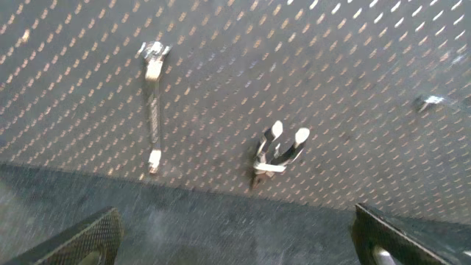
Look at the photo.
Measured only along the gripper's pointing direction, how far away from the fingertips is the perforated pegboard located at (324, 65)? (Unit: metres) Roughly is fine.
0.24 m
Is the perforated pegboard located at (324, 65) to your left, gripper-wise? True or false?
false
